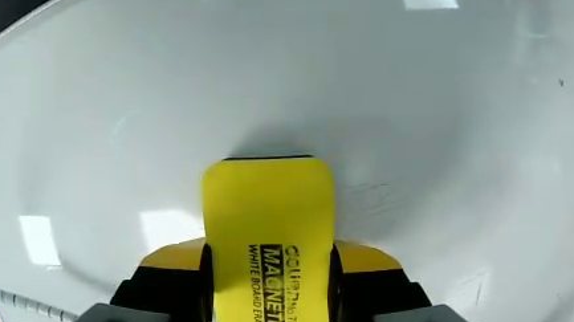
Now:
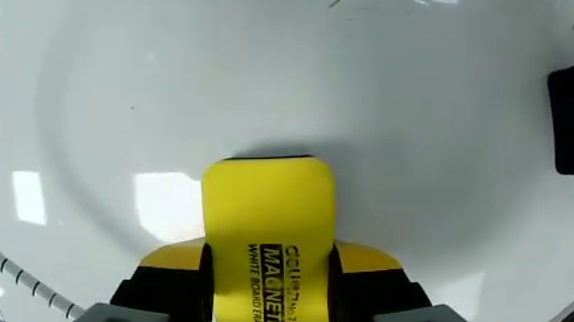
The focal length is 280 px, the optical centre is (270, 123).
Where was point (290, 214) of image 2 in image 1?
moved
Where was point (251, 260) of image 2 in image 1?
moved
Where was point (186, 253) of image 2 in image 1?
on the gripper
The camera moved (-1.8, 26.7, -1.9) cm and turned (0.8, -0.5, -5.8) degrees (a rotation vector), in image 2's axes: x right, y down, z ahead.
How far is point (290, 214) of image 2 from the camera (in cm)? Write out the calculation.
Same point in image 1: it moved, so can't triangulate
Depth ≈ 9.3 cm
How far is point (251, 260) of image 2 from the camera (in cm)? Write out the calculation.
Same point in image 1: it moved, so can't triangulate
Depth ≈ 9.0 cm
